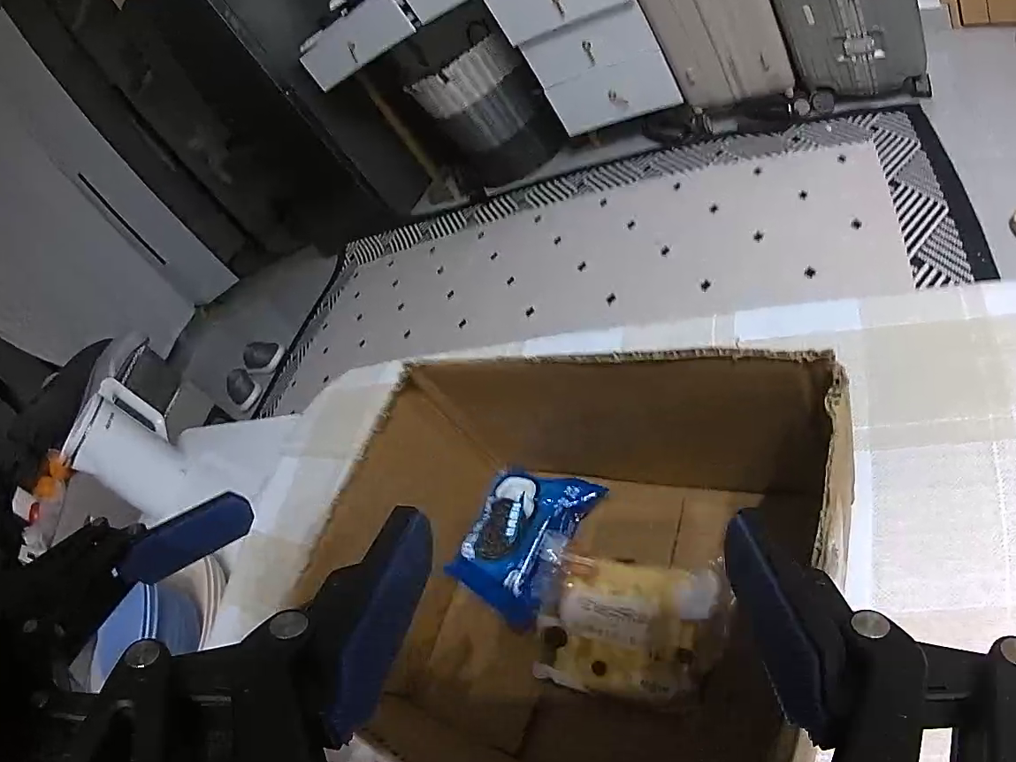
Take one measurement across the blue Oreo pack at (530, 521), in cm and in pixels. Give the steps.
Real size ≈ 7.8 cm
Endpoints: (484, 600), (558, 476)
Size in pixels = √((558 - 484)² + (600 - 476)²) = 144 px
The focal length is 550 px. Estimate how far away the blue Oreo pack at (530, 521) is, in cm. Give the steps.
Depth = focal length × real size / size in pixels = 550 × 7.8 / 144 = 29.8 cm
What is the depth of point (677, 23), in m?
1.15
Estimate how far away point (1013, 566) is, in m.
0.17
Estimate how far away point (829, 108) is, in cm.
121.8
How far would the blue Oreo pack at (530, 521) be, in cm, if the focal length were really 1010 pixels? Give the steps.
Depth = focal length × real size / size in pixels = 1010 × 7.8 / 144 = 54.7 cm
